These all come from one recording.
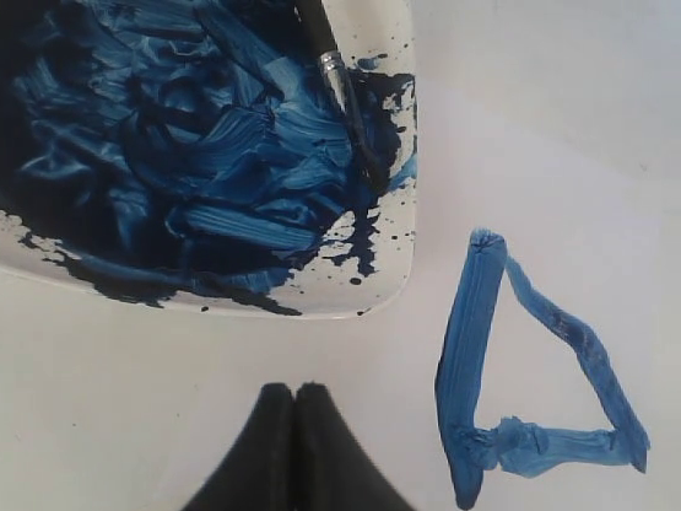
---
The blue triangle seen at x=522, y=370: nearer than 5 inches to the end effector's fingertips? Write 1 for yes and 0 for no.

0

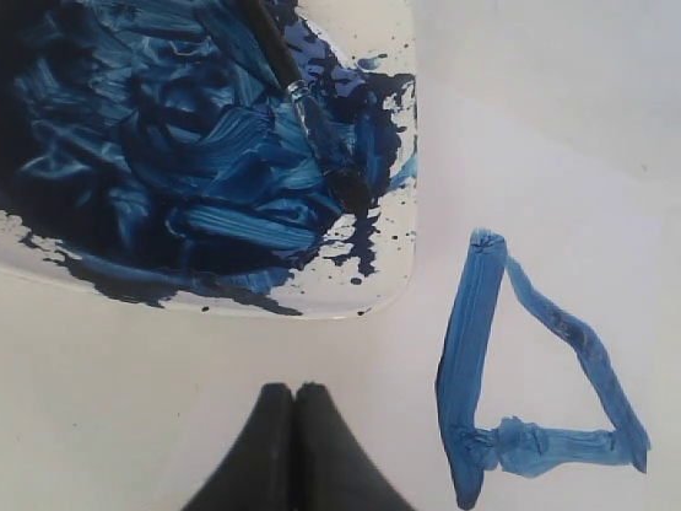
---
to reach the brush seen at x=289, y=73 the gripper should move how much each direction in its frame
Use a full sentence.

The displacement from the fingertips to the brush seen at x=289, y=73 in the end-effector frame is 0.0 inches left, 2.2 inches up and 9.4 inches forward.

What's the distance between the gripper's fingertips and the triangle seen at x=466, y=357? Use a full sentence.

From the fingertips, the distance to the triangle seen at x=466, y=357 comes to 7.7 inches.

